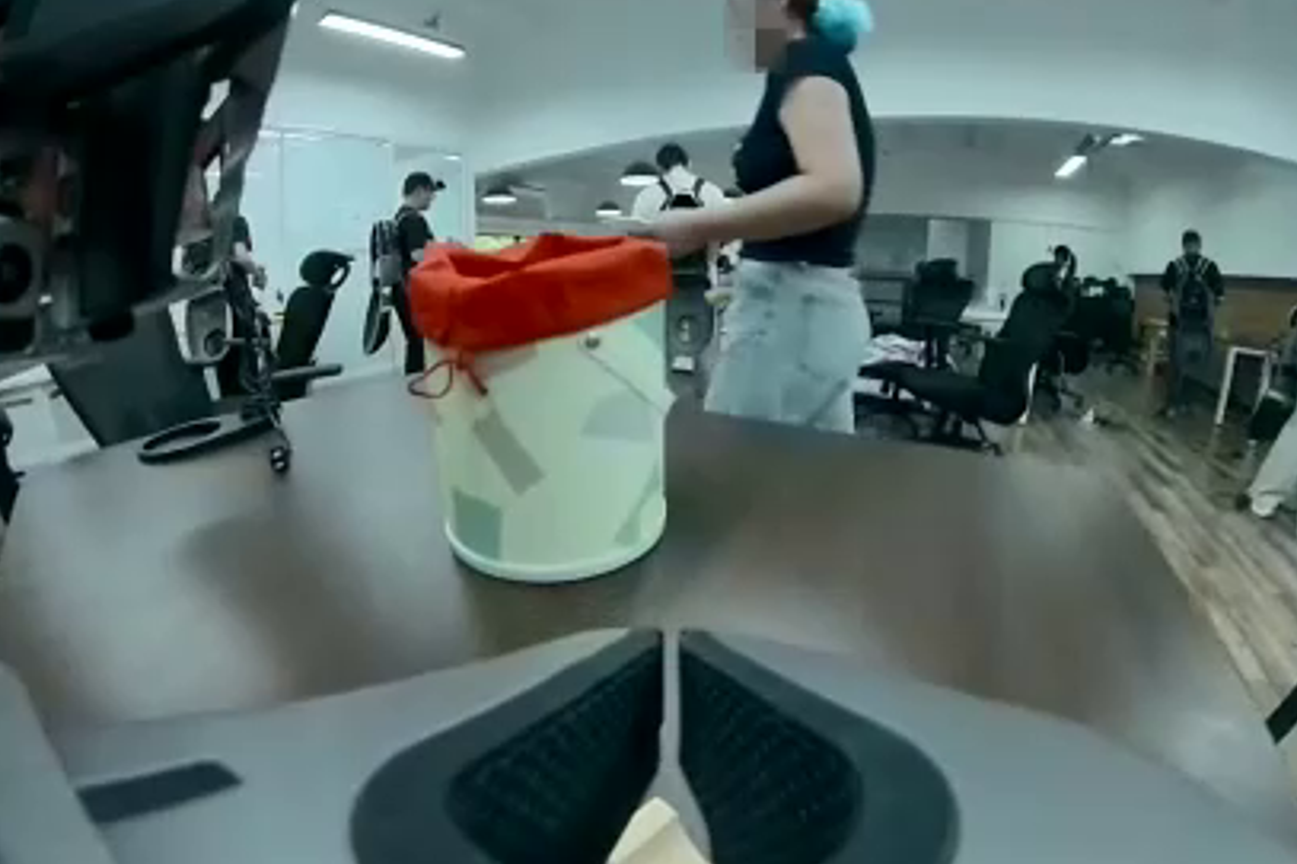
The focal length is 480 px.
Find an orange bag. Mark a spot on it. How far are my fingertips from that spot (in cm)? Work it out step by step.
Where the fingertips would meet: at (643, 626), depth: about 10.7 cm
Orange bag: at (546, 288), depth: about 25.6 cm
Ahead = object depth - fingertip depth = 25.6 - 10.7 = 14.9 cm
Right of the fingertips: about -6.3 cm
Down from the fingertips: about -11.5 cm
Distance = sqrt(ahead^2 + right^2 + down^2) = sqrt(14.9^2 + (-6.3)^2 + (-11.5)^2) = 19.8 cm
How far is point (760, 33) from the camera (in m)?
0.820
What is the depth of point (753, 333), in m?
0.918
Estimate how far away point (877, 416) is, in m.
3.068
